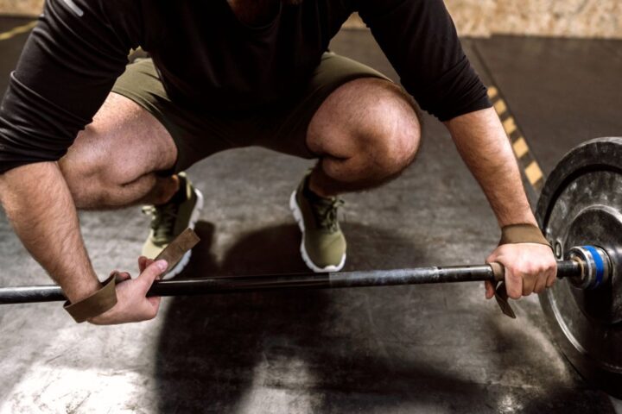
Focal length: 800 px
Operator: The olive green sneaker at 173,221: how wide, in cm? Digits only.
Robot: 10
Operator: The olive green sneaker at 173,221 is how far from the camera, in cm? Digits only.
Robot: 145
